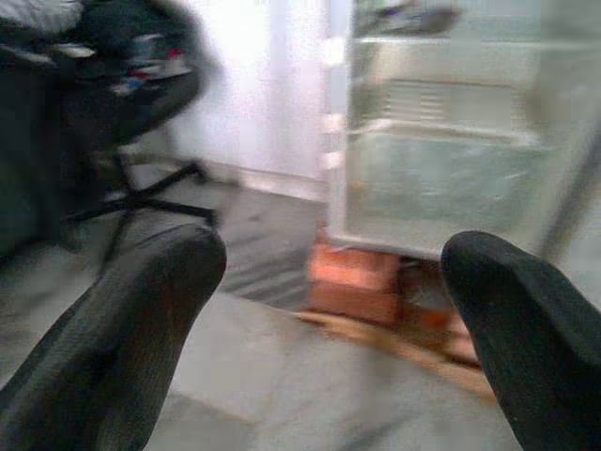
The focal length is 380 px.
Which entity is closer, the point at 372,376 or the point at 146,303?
the point at 146,303

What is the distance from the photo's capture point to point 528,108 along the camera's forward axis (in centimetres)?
77.4

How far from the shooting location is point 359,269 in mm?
937

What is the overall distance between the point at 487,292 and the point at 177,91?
107.2 cm

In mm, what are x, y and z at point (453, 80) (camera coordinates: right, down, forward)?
(359, -347, 913)

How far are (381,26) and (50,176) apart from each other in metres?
0.757

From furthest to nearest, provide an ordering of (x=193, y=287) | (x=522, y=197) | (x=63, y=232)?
(x=63, y=232), (x=522, y=197), (x=193, y=287)

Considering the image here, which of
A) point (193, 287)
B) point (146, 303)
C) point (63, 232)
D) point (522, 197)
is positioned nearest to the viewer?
point (146, 303)

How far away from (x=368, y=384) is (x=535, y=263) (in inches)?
32.98

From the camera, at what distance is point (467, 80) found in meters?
0.906

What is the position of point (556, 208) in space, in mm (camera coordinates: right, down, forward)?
(424, -29, 639)

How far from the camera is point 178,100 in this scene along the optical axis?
1.013 metres

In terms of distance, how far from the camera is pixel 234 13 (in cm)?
110.1

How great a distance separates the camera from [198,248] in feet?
0.294

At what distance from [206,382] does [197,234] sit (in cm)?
86.1

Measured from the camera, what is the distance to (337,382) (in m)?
0.842

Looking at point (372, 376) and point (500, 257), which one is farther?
point (372, 376)

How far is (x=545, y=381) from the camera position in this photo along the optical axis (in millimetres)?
64

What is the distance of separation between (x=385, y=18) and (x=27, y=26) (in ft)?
2.526

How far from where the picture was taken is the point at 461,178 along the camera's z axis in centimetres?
79.9

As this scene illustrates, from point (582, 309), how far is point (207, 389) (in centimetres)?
89.4

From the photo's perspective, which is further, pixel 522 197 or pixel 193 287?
pixel 522 197

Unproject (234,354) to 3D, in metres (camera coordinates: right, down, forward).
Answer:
(-0.162, 0.305, 0.905)
